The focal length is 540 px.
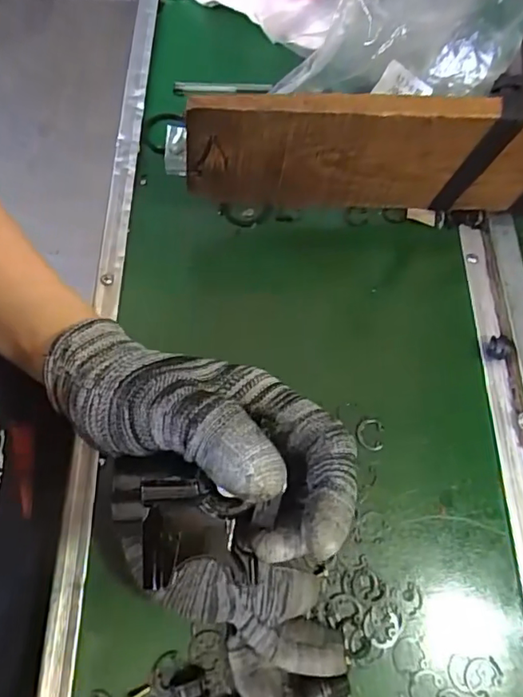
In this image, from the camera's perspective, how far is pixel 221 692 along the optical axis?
0.296 m

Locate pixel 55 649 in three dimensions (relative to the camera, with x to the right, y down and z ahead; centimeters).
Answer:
(-10.9, 15.9, 29.8)

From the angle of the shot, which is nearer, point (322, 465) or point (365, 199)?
point (322, 465)

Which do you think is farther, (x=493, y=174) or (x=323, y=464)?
(x=493, y=174)

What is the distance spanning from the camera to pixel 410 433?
669 mm

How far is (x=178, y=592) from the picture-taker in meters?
0.282

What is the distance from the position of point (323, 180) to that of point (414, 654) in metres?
0.270

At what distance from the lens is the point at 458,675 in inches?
11.92

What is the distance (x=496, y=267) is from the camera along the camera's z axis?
36.8cm

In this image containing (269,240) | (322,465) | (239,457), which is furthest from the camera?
(269,240)

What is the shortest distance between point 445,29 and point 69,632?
43.0 cm

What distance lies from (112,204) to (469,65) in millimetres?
250

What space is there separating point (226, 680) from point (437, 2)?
0.408m

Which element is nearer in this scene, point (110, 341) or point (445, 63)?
point (110, 341)

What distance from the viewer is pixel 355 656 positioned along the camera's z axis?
0.992ft

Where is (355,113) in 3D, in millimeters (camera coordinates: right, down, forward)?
(50, -123, 272)

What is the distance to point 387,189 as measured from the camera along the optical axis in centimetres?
33.3

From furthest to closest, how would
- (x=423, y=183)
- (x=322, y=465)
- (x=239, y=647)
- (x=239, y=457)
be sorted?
(x=423, y=183) → (x=239, y=647) → (x=322, y=465) → (x=239, y=457)

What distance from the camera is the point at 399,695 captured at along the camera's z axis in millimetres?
299

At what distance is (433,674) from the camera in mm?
302

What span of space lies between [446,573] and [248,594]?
0.387 feet

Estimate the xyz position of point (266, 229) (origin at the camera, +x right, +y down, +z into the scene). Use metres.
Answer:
(0.004, -0.089, 0.395)

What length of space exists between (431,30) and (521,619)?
36.1 cm
